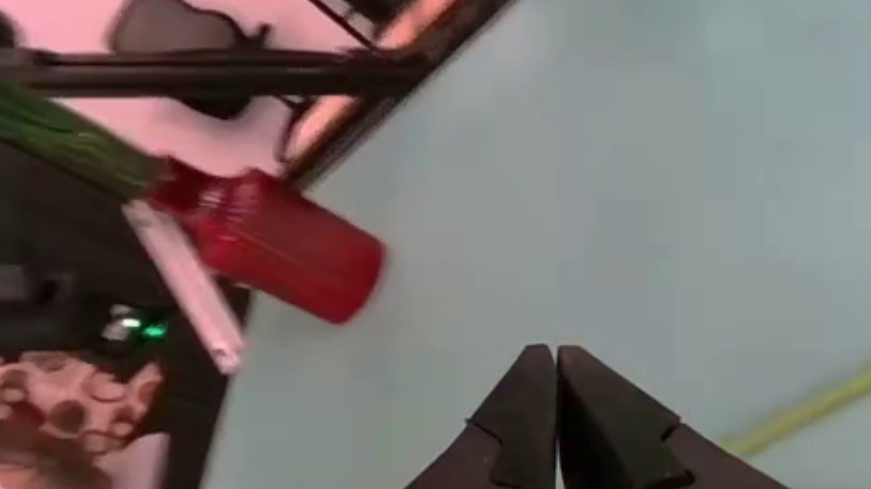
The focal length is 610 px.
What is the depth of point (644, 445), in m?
0.069
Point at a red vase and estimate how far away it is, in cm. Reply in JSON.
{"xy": [275, 241], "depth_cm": 30.9}
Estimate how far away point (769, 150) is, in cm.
20.6
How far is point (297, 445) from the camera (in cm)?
34.0
